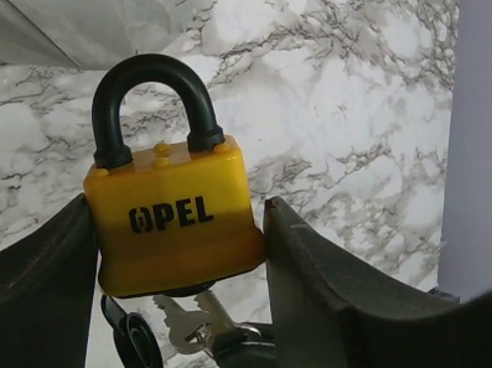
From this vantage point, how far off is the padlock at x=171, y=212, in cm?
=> 12.7 cm
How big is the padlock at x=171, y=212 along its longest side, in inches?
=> 2.5 in
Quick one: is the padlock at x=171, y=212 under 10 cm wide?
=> yes
